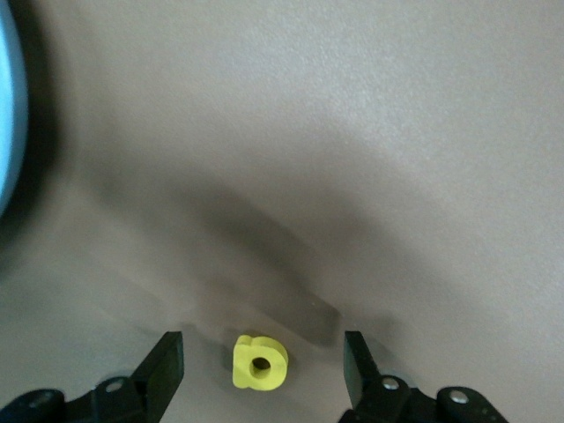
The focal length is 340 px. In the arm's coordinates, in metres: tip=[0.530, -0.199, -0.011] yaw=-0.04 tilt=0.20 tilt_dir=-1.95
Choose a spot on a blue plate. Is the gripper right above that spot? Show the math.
Blue plate: at (14, 99)
Where the gripper would land: (263, 344)
Error right in the picture ≈ -0.079 m
Error up in the picture ≈ 0.113 m
Picture right, in the arm's axes = (cos(yaw), sin(yaw)) = (cos(-0.04), sin(-0.04)) = (0.999, -0.040)
Picture up, in the arm's axes = (-sin(yaw), cos(yaw)) = (0.040, 0.999)
Move = error right · picture right + error up · picture up = -0.079 · (0.999, -0.040) + 0.113 · (0.040, 0.999) = (-0.074, 0.116) m
New position = tip + move = (0.530, -0.199) + (-0.074, 0.116) = (0.456, -0.083) m
Distance to move = √((-0.074)² + 0.116²) = 0.138 m
Lined up (within 0.02 m)? 0.138 ≥ 0.02, so no
